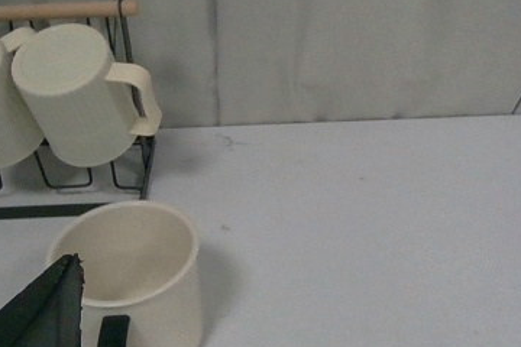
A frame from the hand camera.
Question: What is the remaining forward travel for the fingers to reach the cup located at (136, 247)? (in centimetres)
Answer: Looks like 24 centimetres.

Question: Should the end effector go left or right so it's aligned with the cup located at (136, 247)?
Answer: Going by the photo, left.

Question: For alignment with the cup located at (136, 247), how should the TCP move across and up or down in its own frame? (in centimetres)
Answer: Move the gripper 9 centimetres left and 21 centimetres down.

